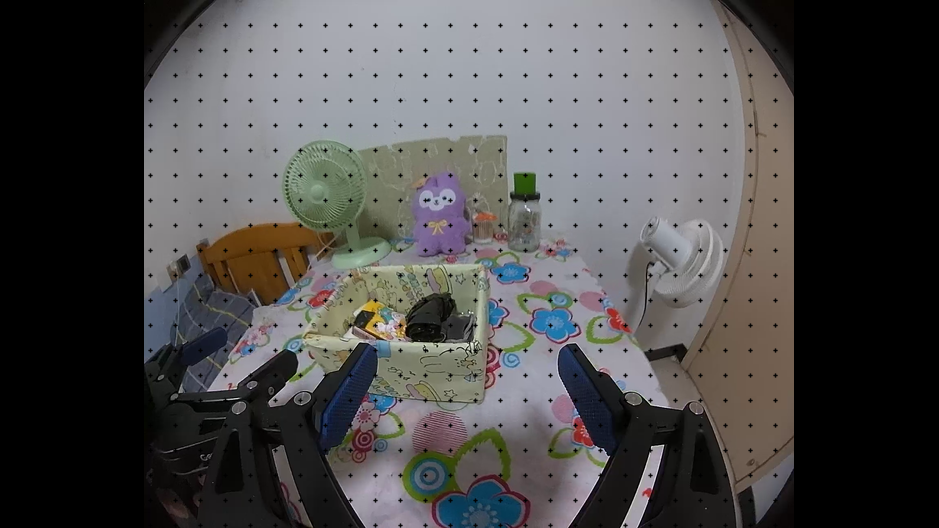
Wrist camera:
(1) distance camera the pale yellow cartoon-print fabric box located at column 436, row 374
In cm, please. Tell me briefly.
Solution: 22.6 centimeters, roughly.
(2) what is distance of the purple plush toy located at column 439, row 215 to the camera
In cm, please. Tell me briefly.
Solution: Somewhere near 57.5 centimeters.
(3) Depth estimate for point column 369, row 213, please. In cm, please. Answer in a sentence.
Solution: It's about 69.5 centimeters away.
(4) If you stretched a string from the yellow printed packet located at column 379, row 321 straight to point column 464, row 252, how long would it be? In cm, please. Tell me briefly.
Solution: 35.7 centimeters or so.
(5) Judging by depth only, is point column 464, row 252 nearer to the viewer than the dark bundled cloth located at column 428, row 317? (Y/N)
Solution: N.
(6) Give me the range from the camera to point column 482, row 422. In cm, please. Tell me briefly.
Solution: Maybe 23.4 centimeters.
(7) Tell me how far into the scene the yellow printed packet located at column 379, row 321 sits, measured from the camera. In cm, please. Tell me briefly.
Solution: Estimated at 28.3 centimeters.
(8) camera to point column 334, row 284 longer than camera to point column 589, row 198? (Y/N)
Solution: N.
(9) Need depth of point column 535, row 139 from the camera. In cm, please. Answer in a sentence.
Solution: It's 57.7 centimeters away.
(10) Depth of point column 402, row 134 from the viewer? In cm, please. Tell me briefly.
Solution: About 58.0 centimeters.
